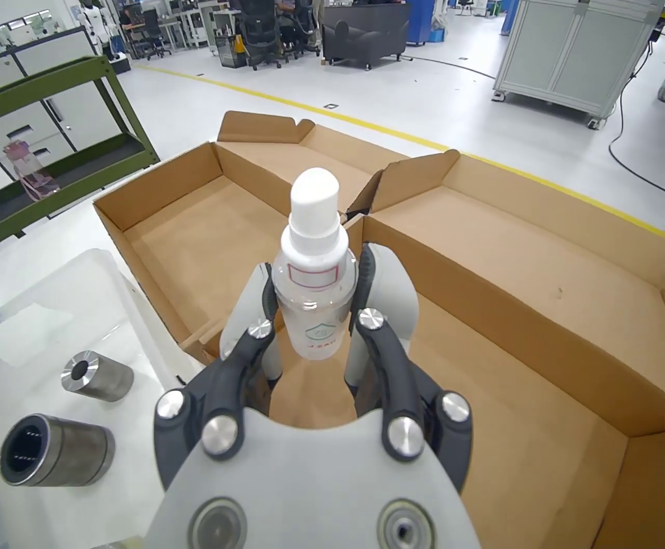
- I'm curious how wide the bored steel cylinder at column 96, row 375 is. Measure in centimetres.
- approx. 4.1 centimetres
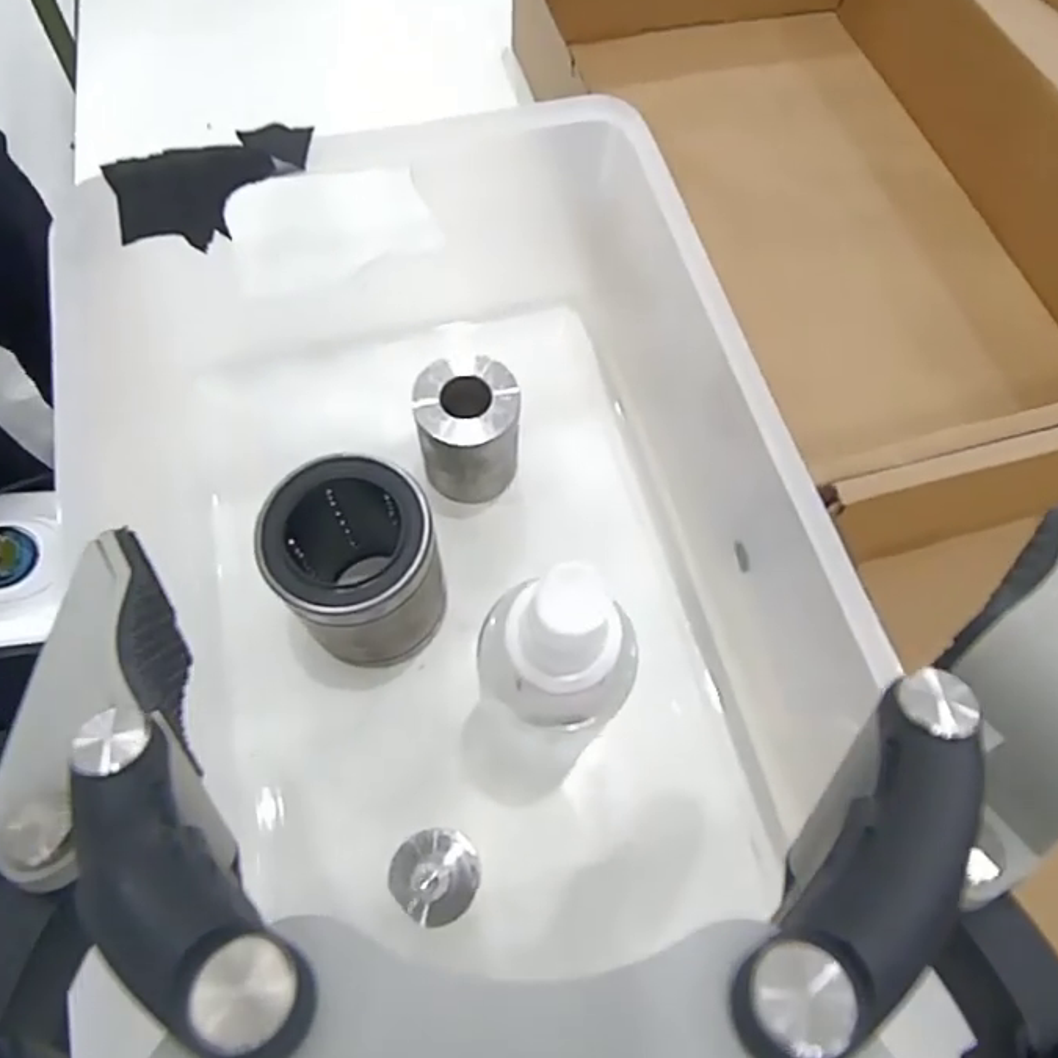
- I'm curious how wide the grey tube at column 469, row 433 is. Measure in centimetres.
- approx. 3.4 centimetres
